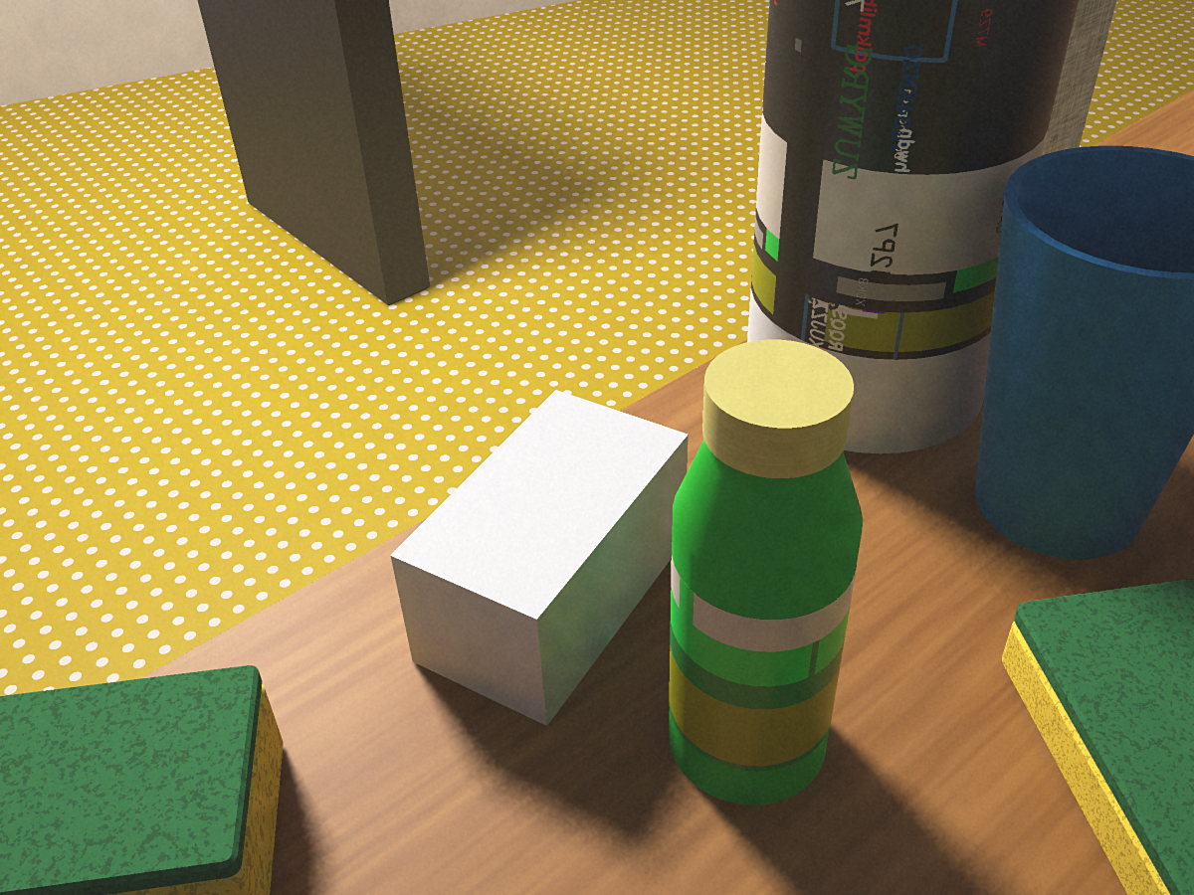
[request] width of the block @ (541, 553), in cm?
[reply] 6.3
[request] From the camera, how far is the cup @ (1089, 348), in cm?
[reply] 30.0
[request] How much is the width of the bottle @ (762, 573), in cm?
[reply] 4.0
[request] Depth check: which is nearer the camera, the bottle @ (762, 573) or the block @ (541, 553)?
[reply] bottle
[request] Estimate the actual length of the block @ (541, 553). Measure in cm.
[reply] 9.4
